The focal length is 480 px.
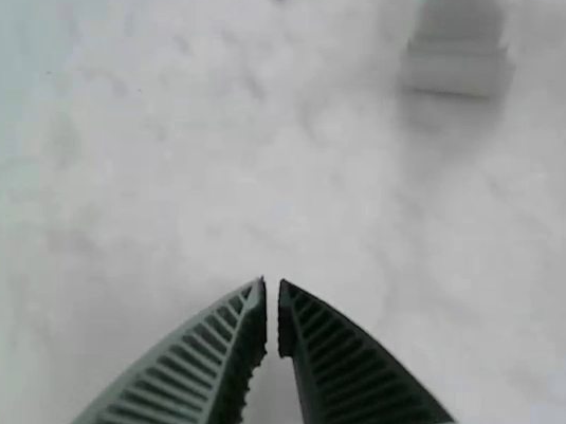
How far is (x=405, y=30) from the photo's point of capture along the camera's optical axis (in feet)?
0.420

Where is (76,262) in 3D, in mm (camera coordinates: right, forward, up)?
(-64, 151, -16)

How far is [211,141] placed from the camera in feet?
0.462

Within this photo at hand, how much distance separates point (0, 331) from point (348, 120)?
13.0 centimetres

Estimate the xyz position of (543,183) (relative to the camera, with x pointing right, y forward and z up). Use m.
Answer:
(0.064, 0.119, 0.007)

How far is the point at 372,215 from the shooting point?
12.9cm

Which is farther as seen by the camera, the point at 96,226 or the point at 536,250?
the point at 96,226

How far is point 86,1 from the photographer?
0.153 metres

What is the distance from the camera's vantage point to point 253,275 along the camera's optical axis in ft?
0.447

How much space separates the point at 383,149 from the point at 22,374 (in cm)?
13.2

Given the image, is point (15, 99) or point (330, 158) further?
point (15, 99)

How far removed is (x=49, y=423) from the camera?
0.498 feet

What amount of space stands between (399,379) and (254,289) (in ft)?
0.144

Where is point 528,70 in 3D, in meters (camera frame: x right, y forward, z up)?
(0.062, 0.121, 0.036)

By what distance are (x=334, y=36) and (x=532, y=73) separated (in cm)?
5.2

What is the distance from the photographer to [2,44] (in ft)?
0.534

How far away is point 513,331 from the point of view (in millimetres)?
120

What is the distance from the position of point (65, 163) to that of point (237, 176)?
0.059 m

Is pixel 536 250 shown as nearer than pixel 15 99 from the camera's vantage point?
Yes

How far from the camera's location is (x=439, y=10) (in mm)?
121

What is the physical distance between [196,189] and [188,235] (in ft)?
0.045
